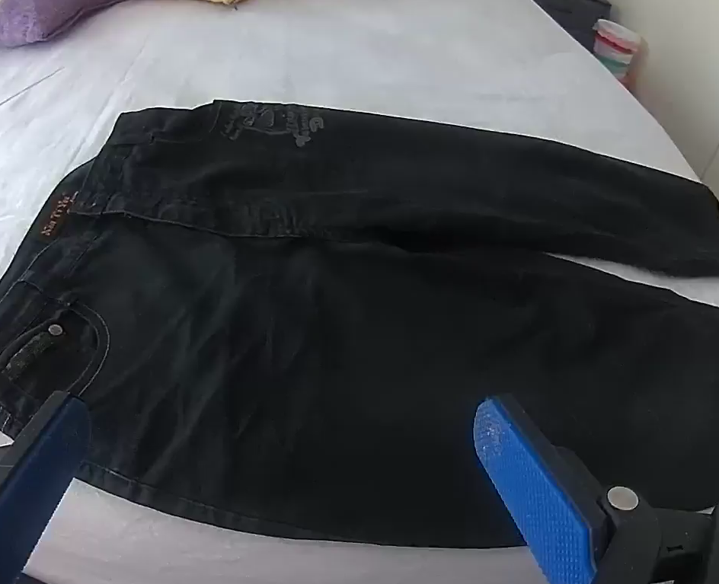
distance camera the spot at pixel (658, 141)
Its depth is about 56.8 cm.
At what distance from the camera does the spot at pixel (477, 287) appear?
It's about 34.5 cm away.
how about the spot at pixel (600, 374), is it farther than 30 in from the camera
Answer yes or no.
No.
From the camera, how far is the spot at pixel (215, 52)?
Its depth is about 60.9 cm.
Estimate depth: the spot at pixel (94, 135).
Maybe 46.8 cm.
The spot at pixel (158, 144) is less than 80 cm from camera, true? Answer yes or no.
Yes.
